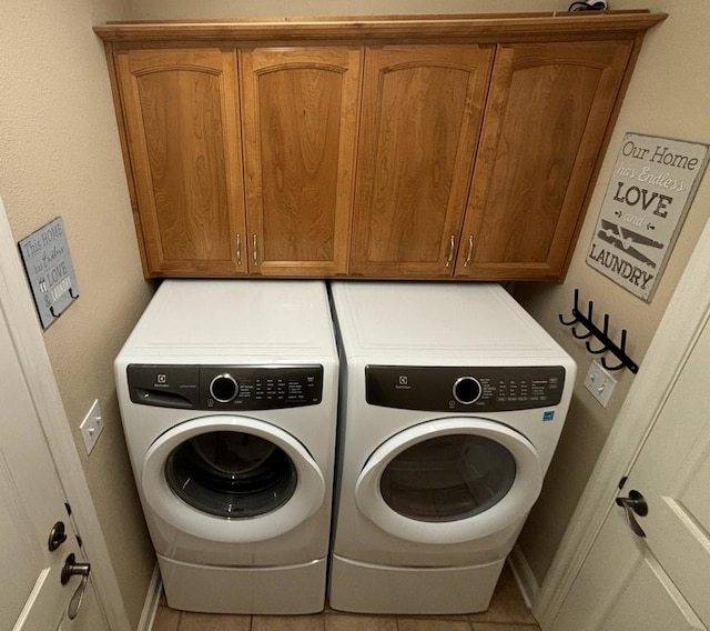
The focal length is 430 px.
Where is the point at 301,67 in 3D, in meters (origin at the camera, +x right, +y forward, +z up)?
(-0.16, 1.29, 0.74)

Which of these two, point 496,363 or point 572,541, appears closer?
point 496,363

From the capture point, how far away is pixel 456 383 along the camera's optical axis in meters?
1.18

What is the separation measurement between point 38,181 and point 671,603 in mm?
1740

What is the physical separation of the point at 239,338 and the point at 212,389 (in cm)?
18

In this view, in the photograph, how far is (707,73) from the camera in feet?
3.43

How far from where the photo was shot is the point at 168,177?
4.65ft

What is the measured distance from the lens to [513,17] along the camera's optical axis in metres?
1.28

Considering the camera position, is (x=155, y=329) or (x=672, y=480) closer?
(x=672, y=480)

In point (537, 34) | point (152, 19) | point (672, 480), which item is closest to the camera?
point (672, 480)

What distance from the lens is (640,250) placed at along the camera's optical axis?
48.7 inches

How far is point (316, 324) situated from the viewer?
137 centimetres

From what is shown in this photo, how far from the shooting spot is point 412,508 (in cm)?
143

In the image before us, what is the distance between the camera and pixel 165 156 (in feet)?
4.55

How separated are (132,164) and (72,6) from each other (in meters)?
0.42

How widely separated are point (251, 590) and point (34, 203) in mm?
1431

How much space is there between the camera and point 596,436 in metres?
1.40

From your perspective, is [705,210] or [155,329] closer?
[705,210]

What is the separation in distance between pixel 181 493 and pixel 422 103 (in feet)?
4.69

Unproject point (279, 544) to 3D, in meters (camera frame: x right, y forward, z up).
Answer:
(-0.25, 1.43, -0.76)

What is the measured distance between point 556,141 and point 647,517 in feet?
3.69

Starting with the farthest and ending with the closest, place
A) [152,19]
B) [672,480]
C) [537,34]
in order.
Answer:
[152,19], [537,34], [672,480]

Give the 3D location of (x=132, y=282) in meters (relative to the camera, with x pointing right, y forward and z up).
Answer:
(-0.76, 1.47, 0.11)
